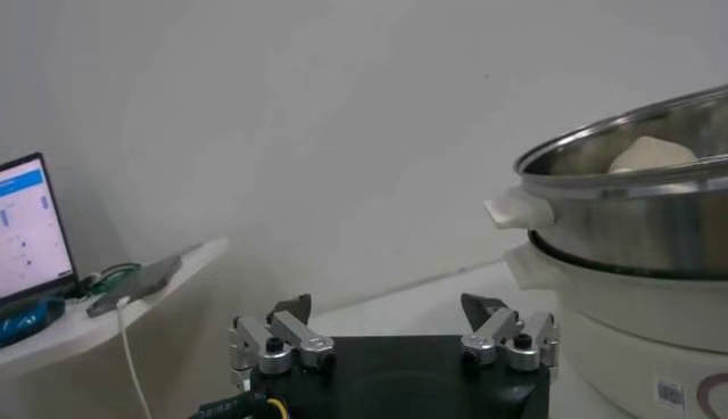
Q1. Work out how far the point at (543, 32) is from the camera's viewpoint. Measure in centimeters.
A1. 59.7

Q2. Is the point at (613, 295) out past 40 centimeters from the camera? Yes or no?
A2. No.

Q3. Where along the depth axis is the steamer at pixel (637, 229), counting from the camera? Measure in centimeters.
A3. 24.0

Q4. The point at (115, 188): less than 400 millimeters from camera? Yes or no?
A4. No.

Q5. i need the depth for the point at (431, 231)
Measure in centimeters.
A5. 69.3

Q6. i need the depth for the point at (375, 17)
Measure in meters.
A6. 0.615

